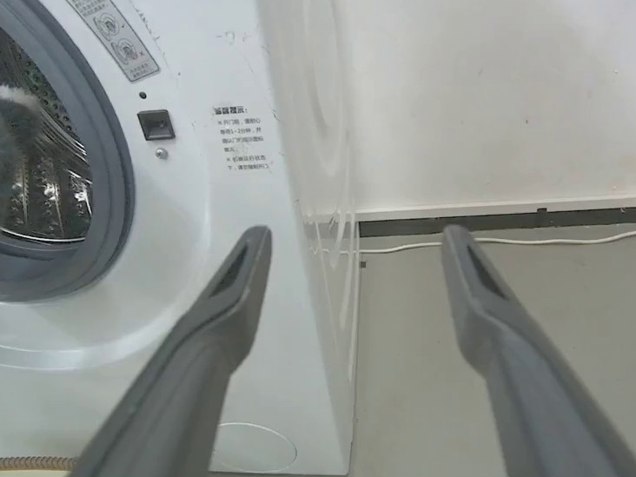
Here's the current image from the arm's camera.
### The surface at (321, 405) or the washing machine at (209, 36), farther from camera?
the surface at (321, 405)

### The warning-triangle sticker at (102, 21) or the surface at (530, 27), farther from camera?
the surface at (530, 27)

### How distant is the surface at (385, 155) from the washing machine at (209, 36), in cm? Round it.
about 63 cm

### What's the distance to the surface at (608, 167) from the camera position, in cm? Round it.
about 79 cm

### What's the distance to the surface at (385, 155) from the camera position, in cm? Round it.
about 84 cm

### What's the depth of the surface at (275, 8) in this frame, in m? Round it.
about 0.27 m

